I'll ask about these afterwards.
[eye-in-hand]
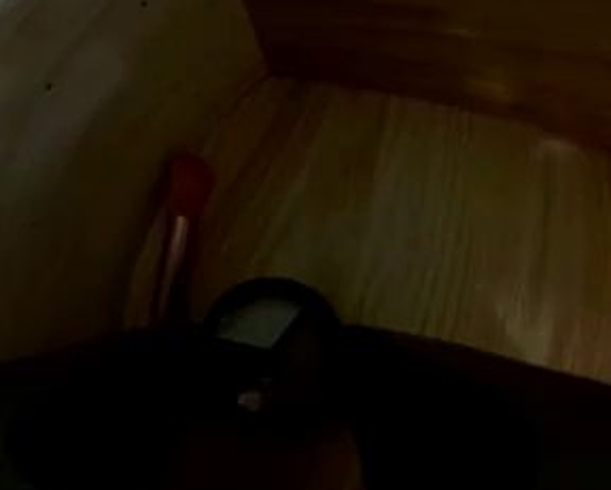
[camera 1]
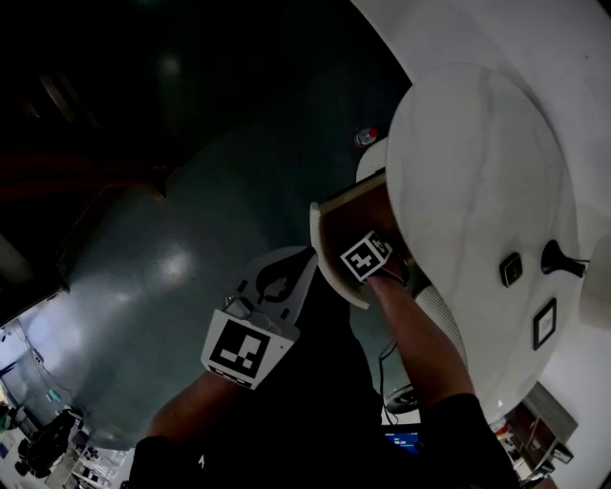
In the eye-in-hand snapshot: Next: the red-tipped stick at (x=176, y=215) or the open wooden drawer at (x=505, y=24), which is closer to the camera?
The open wooden drawer.

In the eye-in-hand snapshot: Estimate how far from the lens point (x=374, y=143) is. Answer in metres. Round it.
0.13 m.

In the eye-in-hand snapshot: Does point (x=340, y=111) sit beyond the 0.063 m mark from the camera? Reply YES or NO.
YES.

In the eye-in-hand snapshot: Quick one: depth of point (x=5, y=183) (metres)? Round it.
0.06 m.

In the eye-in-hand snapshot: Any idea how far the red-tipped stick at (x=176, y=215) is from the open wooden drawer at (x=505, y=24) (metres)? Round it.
0.14 m.

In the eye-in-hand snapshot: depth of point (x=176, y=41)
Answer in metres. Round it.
0.09 m.

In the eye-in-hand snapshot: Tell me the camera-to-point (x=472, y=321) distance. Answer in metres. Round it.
0.12 m.

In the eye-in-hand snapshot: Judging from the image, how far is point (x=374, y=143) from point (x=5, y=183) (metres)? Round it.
0.13 m.

